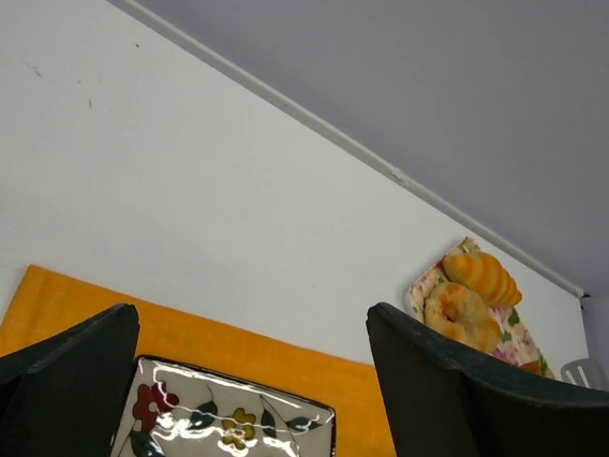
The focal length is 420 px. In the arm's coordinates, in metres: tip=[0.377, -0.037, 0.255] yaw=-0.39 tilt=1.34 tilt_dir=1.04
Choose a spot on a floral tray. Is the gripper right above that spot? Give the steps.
Floral tray: pixel (209, 442)
Where the gripper would land: (112, 386)
Gap right in the picture ≈ 0.085 m
Gap up in the picture ≈ -0.042 m
Picture right, in the arm's axes = (cos(yaw), sin(yaw)) = (cos(-0.39), sin(-0.39)) = (0.925, -0.380)
Picture up, in the arm's axes = (-sin(yaw), cos(yaw)) = (0.380, 0.925)
Move = gap right * picture right + gap up * picture up = 0.085 * (0.925, -0.380) + (-0.042) * (0.380, 0.925) = (0.063, -0.071) m
New position = tip + move = (0.377, -0.037) + (0.063, -0.071) = (0.440, -0.108) m
Length of the move = sqrt(0.063^2 + (-0.071)^2) = 0.095 m
Lined up (within 0.02 m)? 0.095 >= 0.02, so no
